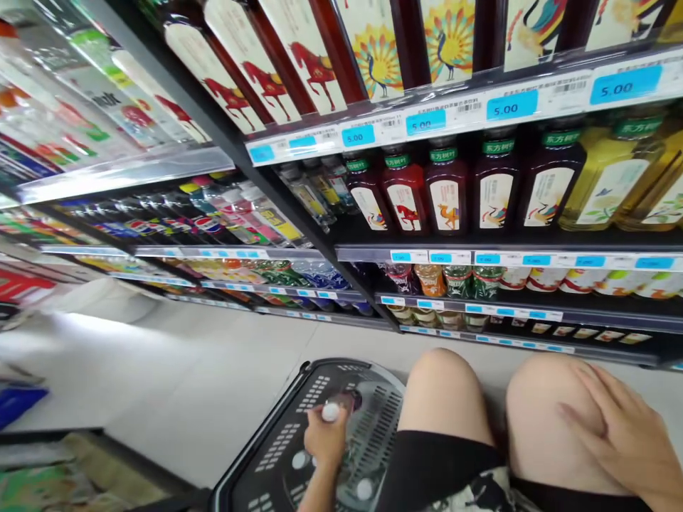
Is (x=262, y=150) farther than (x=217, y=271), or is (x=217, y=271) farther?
(x=217, y=271)

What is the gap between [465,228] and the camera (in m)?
0.406

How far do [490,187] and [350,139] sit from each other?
22.3cm

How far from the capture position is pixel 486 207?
33.9 centimetres

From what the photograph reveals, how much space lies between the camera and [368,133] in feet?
0.839

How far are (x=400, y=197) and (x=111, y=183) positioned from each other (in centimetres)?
58.8

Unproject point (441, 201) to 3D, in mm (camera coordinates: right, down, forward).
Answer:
(172, -125, 360)

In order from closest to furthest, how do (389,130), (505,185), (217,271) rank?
(389,130) < (505,185) < (217,271)

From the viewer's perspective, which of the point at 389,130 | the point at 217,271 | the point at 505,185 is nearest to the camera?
the point at 389,130

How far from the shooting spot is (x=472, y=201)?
1.143 feet

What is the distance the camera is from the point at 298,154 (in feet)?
1.056

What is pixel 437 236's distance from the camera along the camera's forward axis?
46.4 centimetres

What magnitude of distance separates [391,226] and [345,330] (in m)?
0.964

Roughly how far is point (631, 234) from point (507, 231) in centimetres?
20.1

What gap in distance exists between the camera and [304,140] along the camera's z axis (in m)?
0.301

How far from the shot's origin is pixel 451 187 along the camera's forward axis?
330mm

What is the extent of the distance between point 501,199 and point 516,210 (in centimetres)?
5.0

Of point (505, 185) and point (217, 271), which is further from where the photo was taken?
point (217, 271)

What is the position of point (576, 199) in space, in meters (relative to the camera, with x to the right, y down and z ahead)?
(0.363, -0.116, 0.281)

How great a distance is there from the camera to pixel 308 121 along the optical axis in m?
0.286

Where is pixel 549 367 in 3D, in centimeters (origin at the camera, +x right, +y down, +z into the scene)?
(32.0, 23.0, 29.2)

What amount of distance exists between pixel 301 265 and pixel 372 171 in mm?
446
